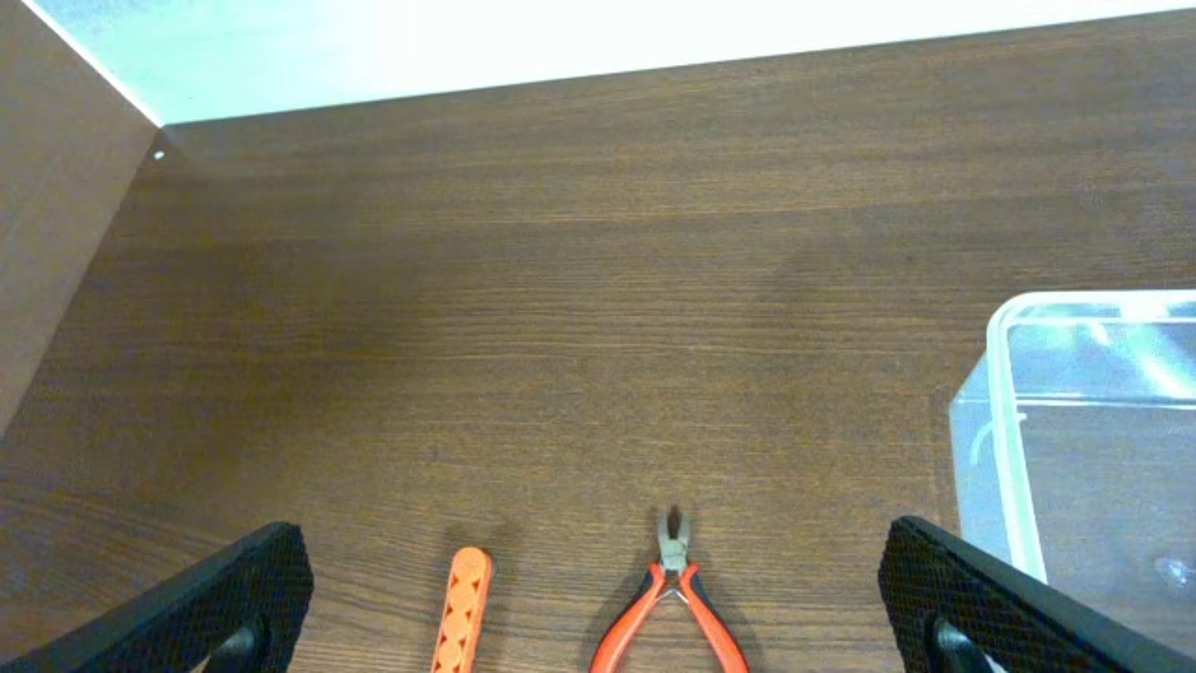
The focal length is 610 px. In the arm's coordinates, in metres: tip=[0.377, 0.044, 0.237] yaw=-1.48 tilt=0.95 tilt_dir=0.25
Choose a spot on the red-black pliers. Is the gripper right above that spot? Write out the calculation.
Red-black pliers: pixel (666, 569)
Spot straight below the gripper: (698, 620)
Gap right in the picture ≈ -0.015 m
Gap up in the picture ≈ 0.024 m
Picture right, in the arm's axes = (cos(yaw), sin(yaw)) = (cos(-1.48), sin(-1.48)) = (0.091, -0.996)
Picture up, in the arm's axes = (-sin(yaw), cos(yaw)) = (0.996, 0.091)
Move = gap right × picture right + gap up × picture up = -0.015 × (0.091, -0.996) + 0.024 × (0.996, 0.091) = (0.023, 0.017) m
New position = tip + move = (0.377, 0.044) + (0.023, 0.017) = (0.400, 0.061) m
Distance to move = √(0.023² + 0.017²) = 0.029 m
Lined up (within 0.02 m)? 0.029 ≥ 0.02, so no
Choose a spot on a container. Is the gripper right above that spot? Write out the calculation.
Container: pixel (1073, 408)
Spot straight below the gripper: (698, 620)
Gap right in the picture ≈ 0.202 m
Gap up in the picture ≈ 0.100 m
Picture right, in the arm's axes = (cos(yaw), sin(yaw)) = (cos(-1.48), sin(-1.48)) = (0.091, -0.996)
Picture up, in the arm's axes = (-sin(yaw), cos(yaw)) = (0.996, 0.091)
Move = gap right × picture right + gap up × picture up = 0.202 × (0.091, -0.996) + 0.100 × (0.996, 0.091) = (0.118, -0.192) m
New position = tip + move = (0.377, 0.044) + (0.118, -0.192) = (0.495, -0.148) m
Distance to move = √(0.118² + (-0.192)²) = 0.225 m
Lined up (within 0.02 m)? 0.225 ≥ 0.02, so no
